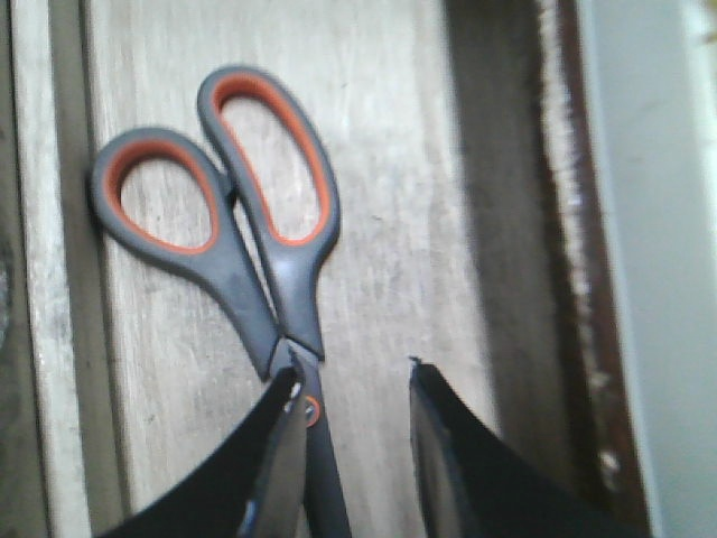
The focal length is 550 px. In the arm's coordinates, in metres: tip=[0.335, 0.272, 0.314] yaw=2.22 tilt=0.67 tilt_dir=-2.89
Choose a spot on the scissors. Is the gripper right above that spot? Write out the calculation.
Scissors: pixel (259, 235)
Spot straight below the gripper: (298, 404)
Offset right in the image: about -0.015 m
Offset up in the image: about 0.058 m
Image right, in the arm's axes = (cos(yaw), sin(yaw)) = (cos(2.22), sin(2.22)) = (-0.605, 0.797)
Image up, in the arm's axes = (-sin(yaw), cos(yaw)) = (-0.797, -0.605)
Move = offset right * image right + offset up * image up = -0.015 * (-0.605, 0.797) + 0.058 * (-0.797, -0.605) = (-0.037, -0.047) m
Target = tip + move = (0.335, 0.272) + (-0.037, -0.047) = (0.298, 0.225) m
Distance to move = sqrt((-0.037)^2 + (-0.047)^2) = 0.060 m
Lined up (within 0.02 m)? 0.060 >= 0.02, so no
